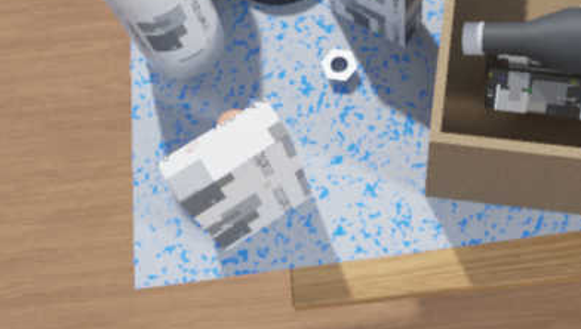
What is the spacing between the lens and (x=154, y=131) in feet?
2.877

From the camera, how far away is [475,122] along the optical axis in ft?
2.729

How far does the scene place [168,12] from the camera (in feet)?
2.491

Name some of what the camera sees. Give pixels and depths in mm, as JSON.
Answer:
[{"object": "nut", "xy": [340, 58], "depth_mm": 864}]

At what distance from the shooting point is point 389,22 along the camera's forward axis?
836 mm

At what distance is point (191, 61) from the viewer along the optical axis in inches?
33.76

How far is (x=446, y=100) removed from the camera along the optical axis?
84.3cm
